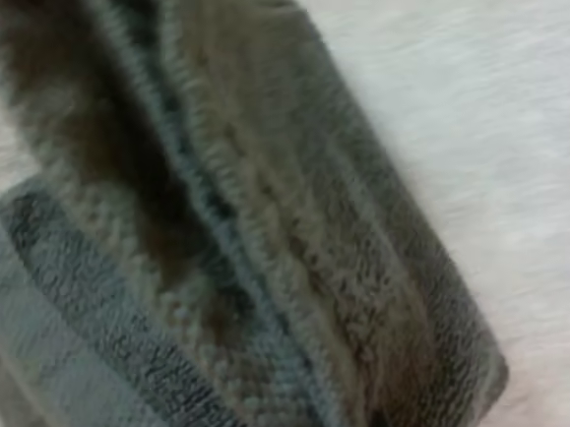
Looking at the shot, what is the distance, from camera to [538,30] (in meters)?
0.180

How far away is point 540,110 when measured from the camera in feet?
0.596

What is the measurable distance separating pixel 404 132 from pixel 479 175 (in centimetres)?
2.7

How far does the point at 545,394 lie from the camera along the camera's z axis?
0.643 feet

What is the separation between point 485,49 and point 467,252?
0.063 metres

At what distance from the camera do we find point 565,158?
18.4cm

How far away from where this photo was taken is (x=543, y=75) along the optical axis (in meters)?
0.181

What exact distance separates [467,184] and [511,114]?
25 mm

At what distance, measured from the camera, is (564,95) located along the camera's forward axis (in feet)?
0.591

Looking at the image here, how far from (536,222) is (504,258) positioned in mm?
15

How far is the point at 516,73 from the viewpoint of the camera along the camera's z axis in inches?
7.12

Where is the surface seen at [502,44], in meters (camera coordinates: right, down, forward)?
(0.065, -0.051, 0.180)

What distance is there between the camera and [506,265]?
0.623 feet

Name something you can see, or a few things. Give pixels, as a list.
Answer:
- towel (301,257)
- flat woven band (35,335)

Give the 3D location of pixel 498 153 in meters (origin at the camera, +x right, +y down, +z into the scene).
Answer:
(0.066, -0.018, 0.185)
